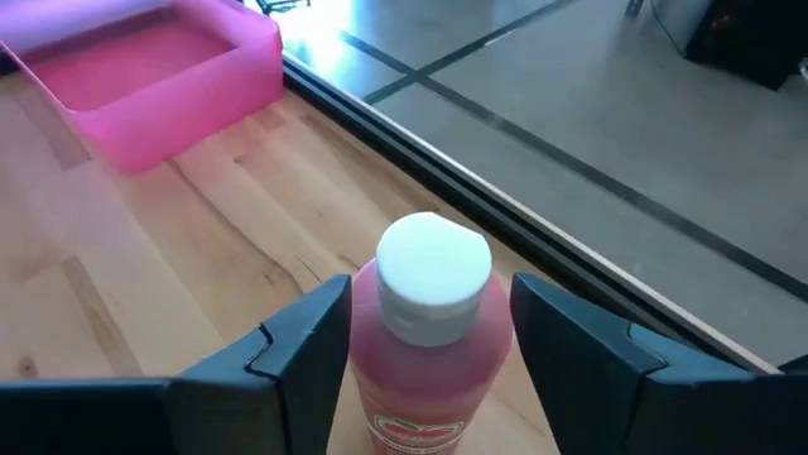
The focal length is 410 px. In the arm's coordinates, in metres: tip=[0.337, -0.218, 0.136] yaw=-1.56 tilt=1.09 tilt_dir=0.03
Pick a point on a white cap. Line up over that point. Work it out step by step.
White cap: pixel (433, 316)
Spot straight below the gripper: (441, 293)
Gap right in the image ~ -0.003 m
Gap up in the image ~ -0.012 m
Image right, in the arm's axes = (cos(yaw), sin(yaw)) = (cos(-1.56), sin(-1.56)) = (0.011, -1.000)
Image up, in the arm's axes = (-sin(yaw), cos(yaw)) = (1.000, 0.011)
Move = gap right * image right + gap up * image up = -0.003 * (0.011, -1.000) + (-0.012) * (1.000, 0.011) = (-0.012, 0.003) m
New position = tip + move = (0.337, -0.218) + (-0.012, 0.003) = (0.325, -0.215) m
Length of the move = sqrt((-0.012)**2 + 0.003**2) = 0.012 m
Already lined up (within 0.02 m)? 0.012 < 0.02, so yes
